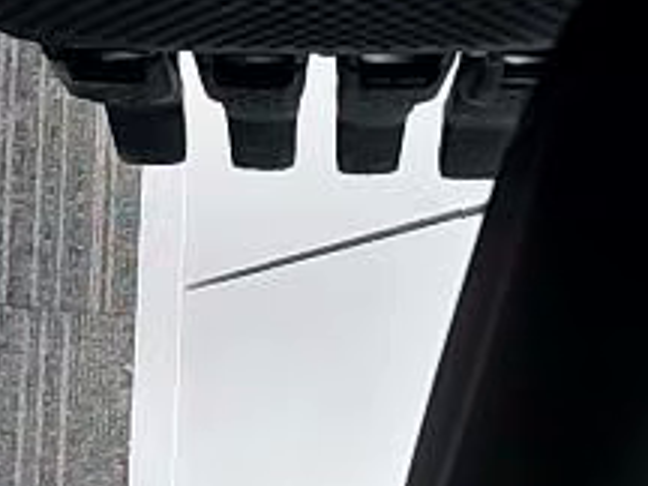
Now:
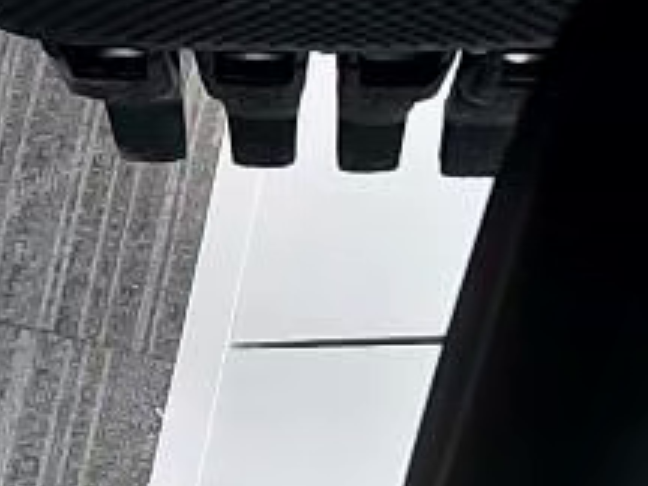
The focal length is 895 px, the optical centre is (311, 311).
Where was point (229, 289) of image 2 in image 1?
[174, 233]
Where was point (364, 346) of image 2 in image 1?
[309, 258]
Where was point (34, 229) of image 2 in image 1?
out of view
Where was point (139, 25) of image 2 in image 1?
on the gripper
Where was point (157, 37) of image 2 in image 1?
on the gripper
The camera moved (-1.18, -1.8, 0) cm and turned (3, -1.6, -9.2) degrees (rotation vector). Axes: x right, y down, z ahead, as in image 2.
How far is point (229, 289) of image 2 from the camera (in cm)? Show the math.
Match in image 1: (174, 233)
Lens distortion: small
Corrected for the turn = (174, 233) rotated by (-3, 1.6, 9.2) degrees = (210, 261)
Shift in y = 261 - 289 = -28 px
Pixels from centre = 261 - 311 = -50 px
Depth = (focal length * move down - pixels from centre * move ahead) / shift = (895 * (-1.8) - (-50) * 0) / (-28) = (-1611 - 0) / (-28) = -1611 / (-28) = 57.5 cm
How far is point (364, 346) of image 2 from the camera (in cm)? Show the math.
Match in image 1: (309, 258)
Lens distortion: small
Corrected for the turn = (309, 258) rotated by (-3, 1.6, 9.2) degrees = (339, 307)
Shift in y = 307 - 346 = -39 px
Pixels from centre = 307 - 311 = -4 px
Depth = (focal length * move down - pixels from centre * move ahead) / shift = (895 * (-1.8) - (-4) * 0) / (-39) = (-1611 - 0) / (-39) = -1611 / (-39) = 41.3 cm
